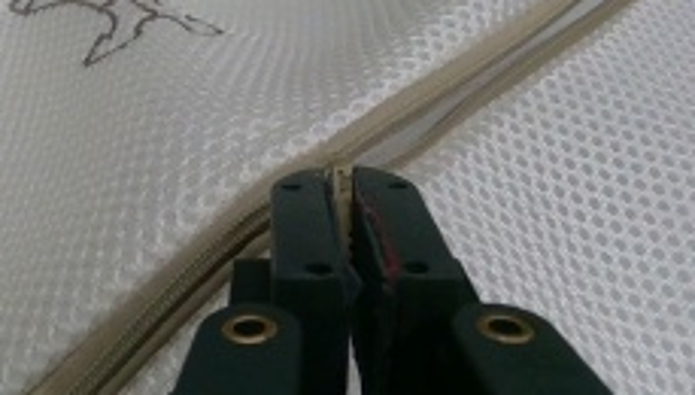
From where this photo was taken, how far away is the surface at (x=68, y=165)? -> 172 millimeters
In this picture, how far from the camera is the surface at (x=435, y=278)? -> 79 millimeters
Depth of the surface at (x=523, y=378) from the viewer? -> 66 millimeters
